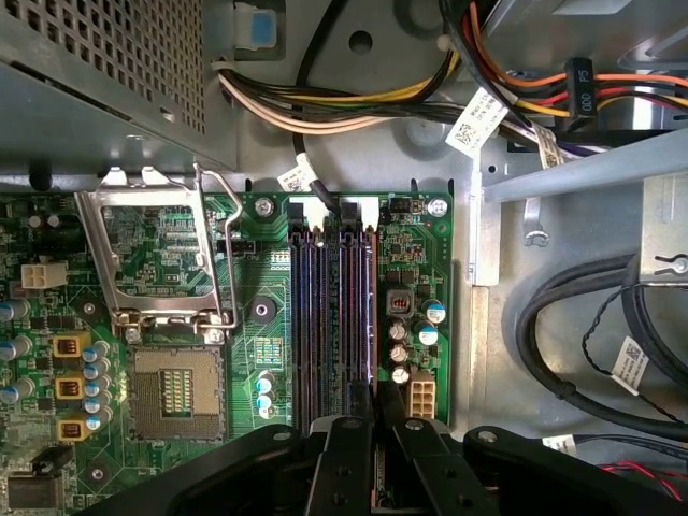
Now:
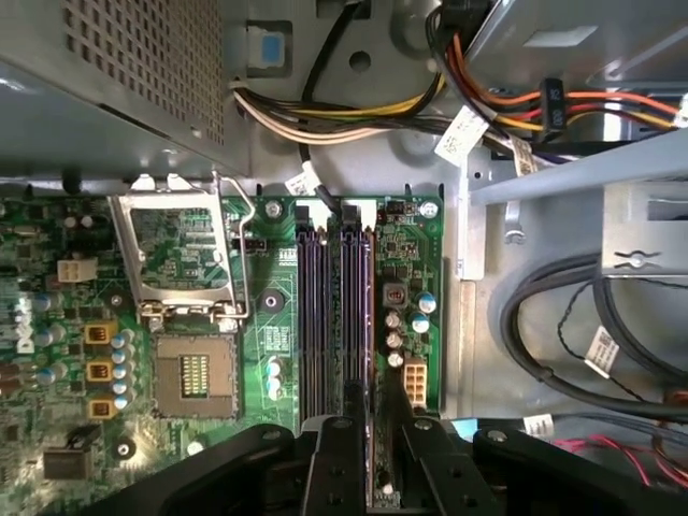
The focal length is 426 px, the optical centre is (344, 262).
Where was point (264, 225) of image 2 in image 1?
[254, 224]
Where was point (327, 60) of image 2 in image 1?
[324, 41]
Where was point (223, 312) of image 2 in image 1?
[208, 321]
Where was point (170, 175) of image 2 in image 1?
[145, 168]
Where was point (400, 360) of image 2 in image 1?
[405, 376]
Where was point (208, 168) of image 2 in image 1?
[189, 160]
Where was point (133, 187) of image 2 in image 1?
[104, 182]
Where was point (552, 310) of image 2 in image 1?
[574, 319]
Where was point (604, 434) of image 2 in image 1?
[631, 458]
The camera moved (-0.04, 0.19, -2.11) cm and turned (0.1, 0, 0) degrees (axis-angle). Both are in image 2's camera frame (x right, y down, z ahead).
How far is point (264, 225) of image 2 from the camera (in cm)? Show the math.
Same point in image 1: (254, 224)
Lens distortion: small
With the camera's turn undone = (254, 224) rotated by (-0.1, 0, 0) degrees = (254, 225)
Disparity in x = 254 − 264 = -10 px
Pixels from centre = 254 − 344 = -90 px
Depth = (focal length × move right − pixels from centre × move ahead) ÷ disparity = (426 × (-0.04) − (-90) × (-2.11)) ÷ (-10) = (-17.04 − 189.9) ÷ (-10) = -206.94 ÷ (-10) = 20.7 cm
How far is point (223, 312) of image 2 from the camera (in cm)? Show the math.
Same point in image 1: (208, 321)
Lens distortion: small
With the camera's turn undone = (208, 321) rotated by (-0.1, 0, 0) degrees = (208, 322)
Disparity in x = 208 − 223 = -15 px
Pixels from centre = 208 − 344 = -136 px
Depth = (focal length × move right − pixels from centre × move ahead) ÷ disparity = (426 × (-0.04) − (-136) × (-2.11)) ÷ (-15) = (-17.04 − 286.96) ÷ (-15) = -304 ÷ (-15) = 20.3 cm
